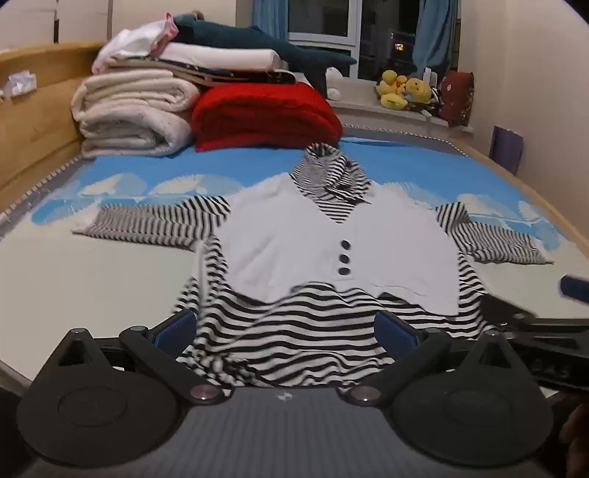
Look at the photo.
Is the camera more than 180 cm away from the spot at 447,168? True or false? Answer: False
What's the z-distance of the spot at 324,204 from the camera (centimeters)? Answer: Roughly 66.1 cm
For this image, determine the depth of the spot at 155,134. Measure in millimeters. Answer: Roughly 945 mm
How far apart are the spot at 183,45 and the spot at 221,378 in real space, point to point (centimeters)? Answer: Roughly 124.3 cm
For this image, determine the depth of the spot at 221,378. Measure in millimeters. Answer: Roughly 305 mm
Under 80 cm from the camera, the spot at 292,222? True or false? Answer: True
